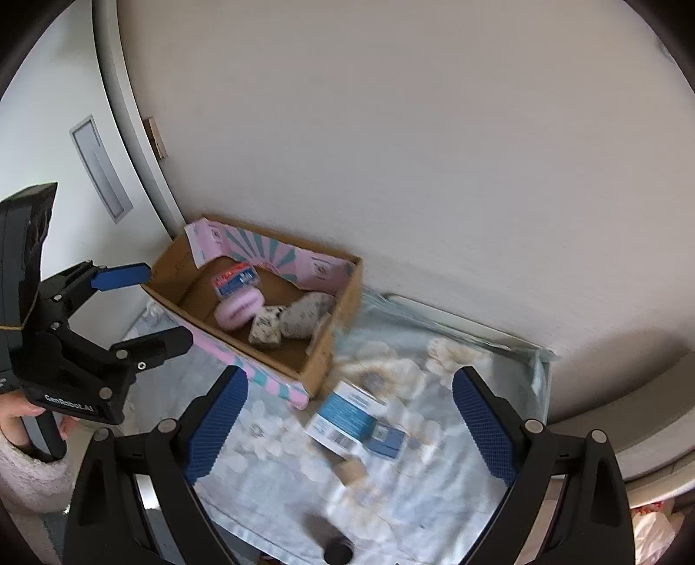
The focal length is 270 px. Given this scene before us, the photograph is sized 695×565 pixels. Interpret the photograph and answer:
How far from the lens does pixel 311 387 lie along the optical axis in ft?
0.988

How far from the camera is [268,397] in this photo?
1.107 feet

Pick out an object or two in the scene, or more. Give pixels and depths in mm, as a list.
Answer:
- red-and-blue packet (235, 277): 410 mm
- cardboard box (343, 313): 339 mm
- small blue box (385, 440): 281 mm
- blue-and-white carton (345, 415): 299 mm
- pink round case (238, 310): 381 mm
- tan tape roll (350, 472): 268 mm

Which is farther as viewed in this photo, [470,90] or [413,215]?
[413,215]

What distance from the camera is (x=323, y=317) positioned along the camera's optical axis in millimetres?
367

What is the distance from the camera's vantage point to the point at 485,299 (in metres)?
0.307

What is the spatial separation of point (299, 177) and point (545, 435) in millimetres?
350

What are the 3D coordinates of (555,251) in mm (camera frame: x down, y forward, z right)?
(-44, 204, 213)

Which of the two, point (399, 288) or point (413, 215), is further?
point (399, 288)

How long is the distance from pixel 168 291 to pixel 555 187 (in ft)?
1.797

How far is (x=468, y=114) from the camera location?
6.51 inches

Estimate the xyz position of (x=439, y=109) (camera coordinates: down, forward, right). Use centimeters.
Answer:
(-15.6, 17.5, 8.1)

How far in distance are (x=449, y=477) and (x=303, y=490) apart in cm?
18.5

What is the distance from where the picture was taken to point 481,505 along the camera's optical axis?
0.231 metres

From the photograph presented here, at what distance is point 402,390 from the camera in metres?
0.336

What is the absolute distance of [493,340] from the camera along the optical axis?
1.124 ft

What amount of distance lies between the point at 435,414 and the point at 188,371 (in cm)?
37.0

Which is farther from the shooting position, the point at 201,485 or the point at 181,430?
the point at 201,485
